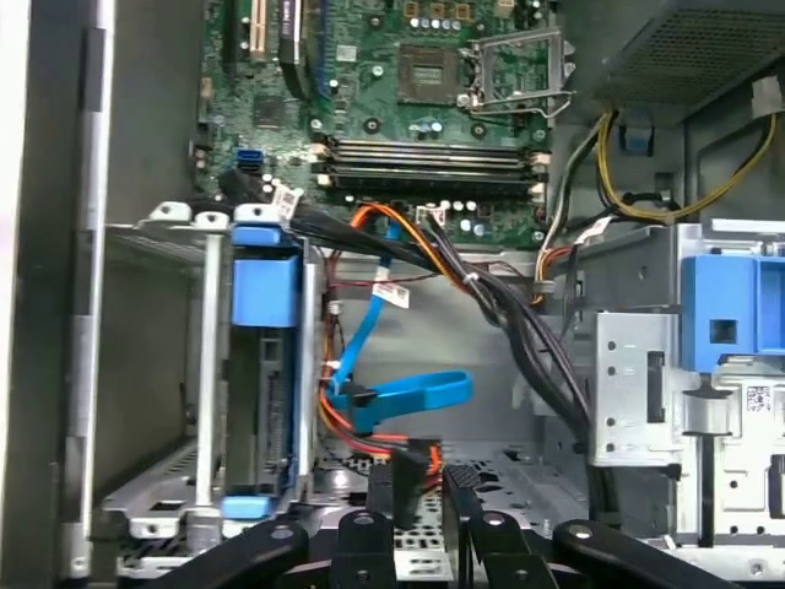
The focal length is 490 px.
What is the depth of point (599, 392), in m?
0.192
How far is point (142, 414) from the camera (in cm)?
26.2
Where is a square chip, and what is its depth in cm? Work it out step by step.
Position in the image: (426, 68)
Edge pixels: (399, 73), (457, 76)
Apparent size = √((457 − 399)² + (76 − 73)²) = 58 px
Actual size ≈ 4.1 cm
Depth = focal length × actual size ÷ apparent size = 490 × 4.1 ÷ 58 = 34.6 cm
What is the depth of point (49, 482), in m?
0.170
